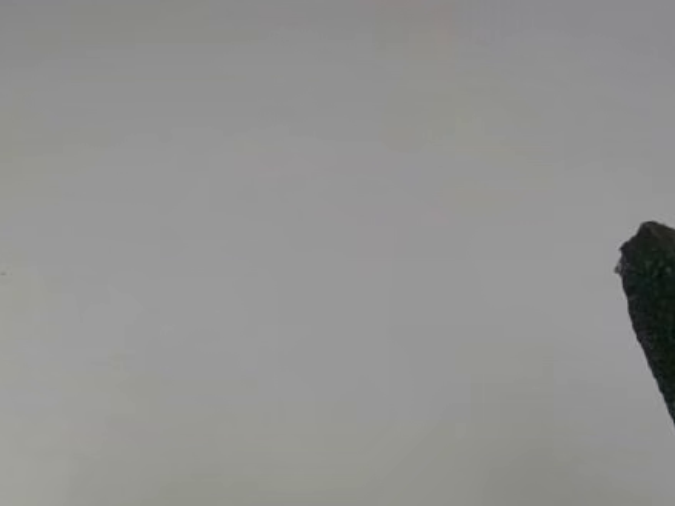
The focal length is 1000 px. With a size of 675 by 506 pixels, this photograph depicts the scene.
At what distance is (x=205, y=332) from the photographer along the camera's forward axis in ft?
0.978

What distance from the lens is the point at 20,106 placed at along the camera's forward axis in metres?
0.394

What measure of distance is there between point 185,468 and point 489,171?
16.9cm

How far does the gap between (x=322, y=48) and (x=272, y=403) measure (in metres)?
0.205

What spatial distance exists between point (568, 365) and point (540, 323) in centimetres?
1.7

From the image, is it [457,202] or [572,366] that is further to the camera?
[457,202]

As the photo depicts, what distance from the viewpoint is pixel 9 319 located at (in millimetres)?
297

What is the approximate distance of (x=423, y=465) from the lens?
265 mm

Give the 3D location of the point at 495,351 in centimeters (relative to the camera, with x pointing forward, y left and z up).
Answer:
(30.0, -4.4, -2.9)

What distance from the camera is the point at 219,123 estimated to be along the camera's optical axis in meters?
0.388

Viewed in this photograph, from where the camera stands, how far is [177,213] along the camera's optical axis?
0.343 metres

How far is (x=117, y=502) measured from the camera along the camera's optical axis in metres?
0.248

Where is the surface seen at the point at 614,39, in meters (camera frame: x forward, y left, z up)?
(0.449, -0.113, 0.090)

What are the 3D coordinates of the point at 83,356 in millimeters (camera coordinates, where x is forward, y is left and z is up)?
(287, 76, -31)

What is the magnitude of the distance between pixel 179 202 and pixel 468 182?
4.02 inches

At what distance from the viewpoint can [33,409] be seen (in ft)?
0.883

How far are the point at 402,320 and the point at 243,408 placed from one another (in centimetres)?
5.9

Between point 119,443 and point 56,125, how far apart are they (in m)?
0.168

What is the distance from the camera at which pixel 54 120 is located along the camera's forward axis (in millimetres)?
386

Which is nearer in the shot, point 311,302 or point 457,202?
point 311,302
